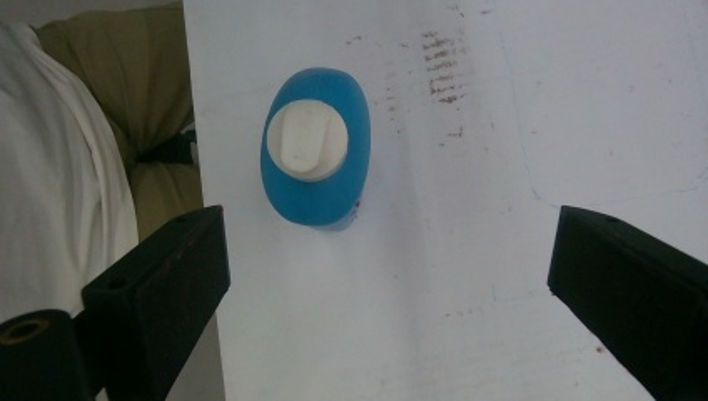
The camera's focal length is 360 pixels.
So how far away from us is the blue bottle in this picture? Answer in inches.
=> 5.4
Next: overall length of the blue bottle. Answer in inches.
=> 3.1
